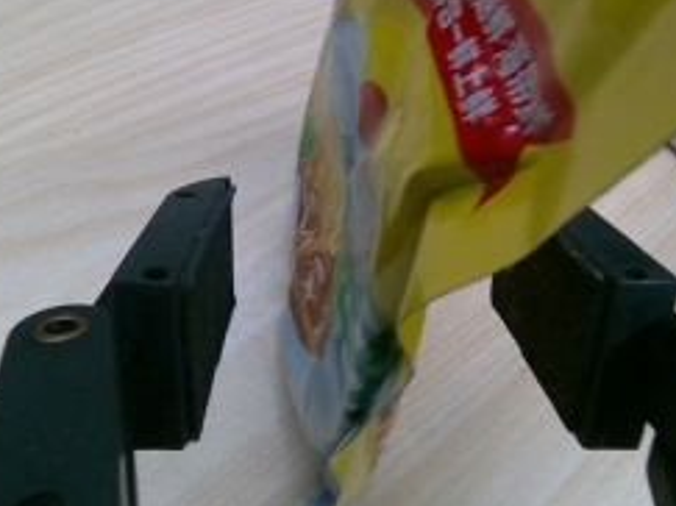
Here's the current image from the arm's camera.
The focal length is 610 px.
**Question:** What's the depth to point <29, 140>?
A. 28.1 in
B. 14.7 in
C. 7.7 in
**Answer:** C

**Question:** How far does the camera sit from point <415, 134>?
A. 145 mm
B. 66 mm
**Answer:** B

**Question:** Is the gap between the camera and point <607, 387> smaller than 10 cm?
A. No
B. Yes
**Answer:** B

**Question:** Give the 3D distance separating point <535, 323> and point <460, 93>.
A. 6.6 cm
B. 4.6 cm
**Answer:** B

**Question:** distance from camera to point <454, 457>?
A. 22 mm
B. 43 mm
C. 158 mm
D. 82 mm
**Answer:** C

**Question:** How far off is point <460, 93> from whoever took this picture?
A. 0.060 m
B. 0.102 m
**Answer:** A

